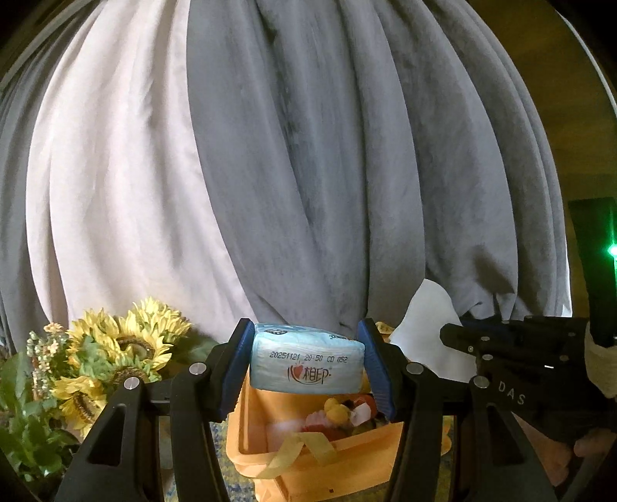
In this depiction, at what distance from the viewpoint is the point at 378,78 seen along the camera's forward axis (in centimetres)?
28.1

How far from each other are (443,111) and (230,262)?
0.477 m

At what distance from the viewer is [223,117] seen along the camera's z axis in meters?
0.302

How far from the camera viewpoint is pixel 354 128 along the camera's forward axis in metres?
0.334

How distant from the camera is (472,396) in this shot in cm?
5.6

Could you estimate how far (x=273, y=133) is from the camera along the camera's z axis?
286 millimetres

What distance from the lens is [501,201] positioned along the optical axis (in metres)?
0.294

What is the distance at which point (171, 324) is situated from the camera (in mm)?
274

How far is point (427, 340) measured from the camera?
0.160m

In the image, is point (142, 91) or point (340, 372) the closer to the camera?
point (340, 372)

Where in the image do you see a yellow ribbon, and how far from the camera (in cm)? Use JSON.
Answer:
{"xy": [297, 452], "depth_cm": 16.4}

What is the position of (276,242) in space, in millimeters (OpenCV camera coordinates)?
(-41, -29, 334)

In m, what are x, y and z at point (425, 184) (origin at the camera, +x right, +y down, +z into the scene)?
(0.227, -0.147, 0.390)

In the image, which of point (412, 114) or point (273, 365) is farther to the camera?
point (412, 114)

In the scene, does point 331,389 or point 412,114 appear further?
point 412,114

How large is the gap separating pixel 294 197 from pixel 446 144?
283mm

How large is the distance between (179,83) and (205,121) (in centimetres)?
13.4

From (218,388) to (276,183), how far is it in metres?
0.282

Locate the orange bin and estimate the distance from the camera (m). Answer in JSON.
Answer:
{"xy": [319, 459], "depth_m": 0.161}
